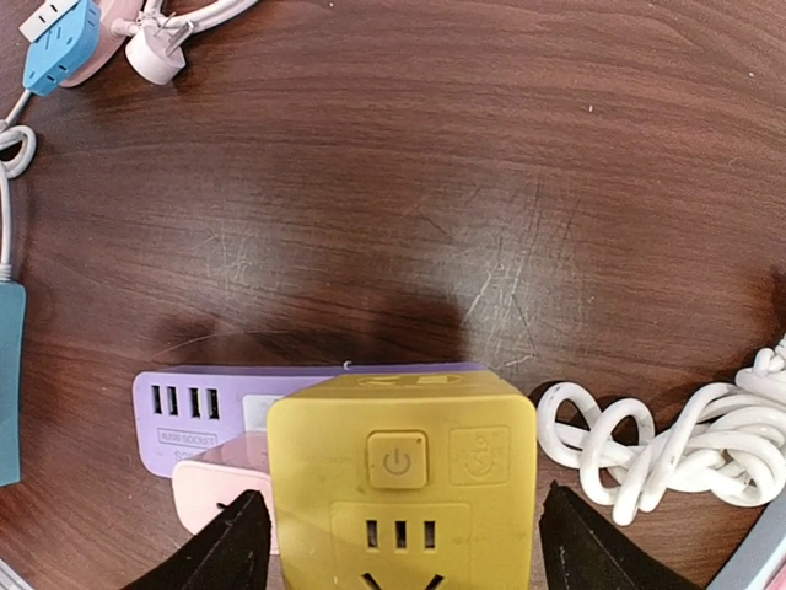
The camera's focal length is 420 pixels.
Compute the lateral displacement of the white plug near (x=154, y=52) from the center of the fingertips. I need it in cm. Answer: Estimate: 13.5 centimetres to the left.
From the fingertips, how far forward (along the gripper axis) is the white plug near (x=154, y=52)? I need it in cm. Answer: Looks like 14.7 centimetres.
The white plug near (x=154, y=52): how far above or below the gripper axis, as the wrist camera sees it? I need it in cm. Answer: Target offset 13.7 centimetres up.
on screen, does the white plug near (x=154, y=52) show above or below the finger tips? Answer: In the picture, the white plug near (x=154, y=52) is above the finger tips.
